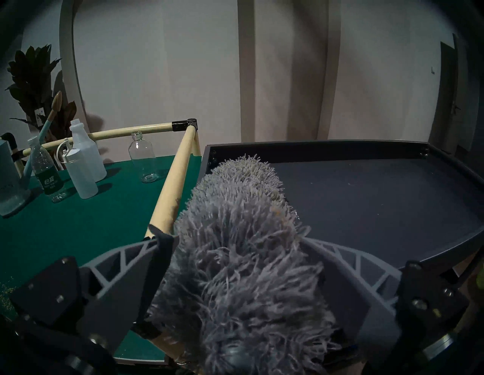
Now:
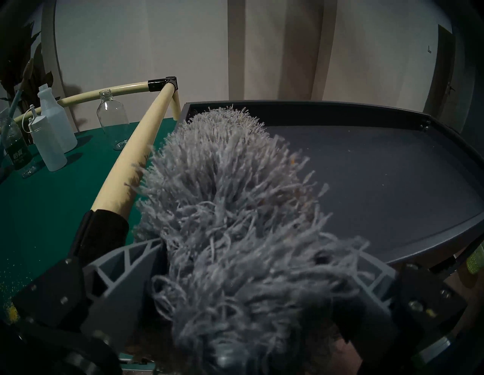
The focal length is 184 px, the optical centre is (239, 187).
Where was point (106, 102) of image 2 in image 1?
[137, 142]
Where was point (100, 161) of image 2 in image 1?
[130, 193]
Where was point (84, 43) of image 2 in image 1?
[105, 76]
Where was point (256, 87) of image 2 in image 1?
[266, 120]
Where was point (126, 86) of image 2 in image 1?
[153, 125]
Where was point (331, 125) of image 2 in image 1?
[334, 160]
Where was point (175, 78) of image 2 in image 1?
[195, 120]
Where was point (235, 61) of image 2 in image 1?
[246, 97]
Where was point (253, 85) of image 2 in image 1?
[263, 119]
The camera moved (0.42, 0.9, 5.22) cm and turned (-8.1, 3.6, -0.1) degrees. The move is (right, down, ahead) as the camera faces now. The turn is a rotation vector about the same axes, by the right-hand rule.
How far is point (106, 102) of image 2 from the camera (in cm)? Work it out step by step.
Same point in image 1: (137, 142)
Lens distortion: too large to triangulate
Estimated depth ≈ 35.3 cm
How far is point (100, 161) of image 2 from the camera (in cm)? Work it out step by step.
Same point in image 1: (130, 193)
Lens distortion: too large to triangulate
Estimated depth ≈ 38.0 cm
